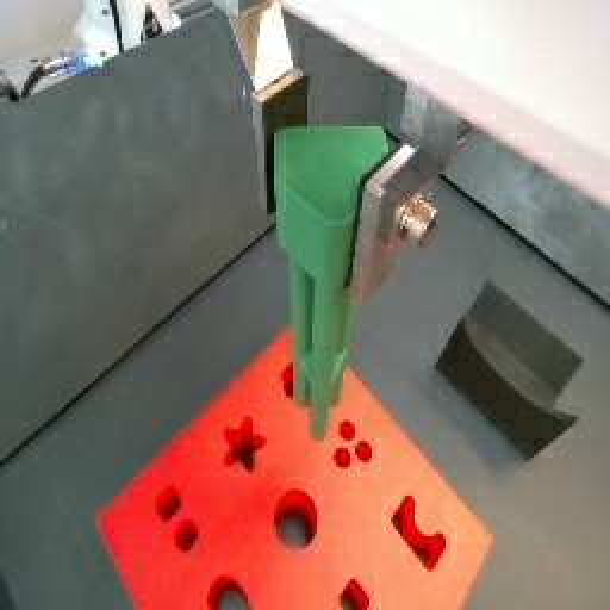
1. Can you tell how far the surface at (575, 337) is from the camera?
471 mm
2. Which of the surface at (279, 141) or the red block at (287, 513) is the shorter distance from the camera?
the surface at (279, 141)
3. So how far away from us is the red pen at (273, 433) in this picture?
can't see any red pen
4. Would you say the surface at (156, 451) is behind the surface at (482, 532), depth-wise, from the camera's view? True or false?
true
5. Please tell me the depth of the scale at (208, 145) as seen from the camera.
not found
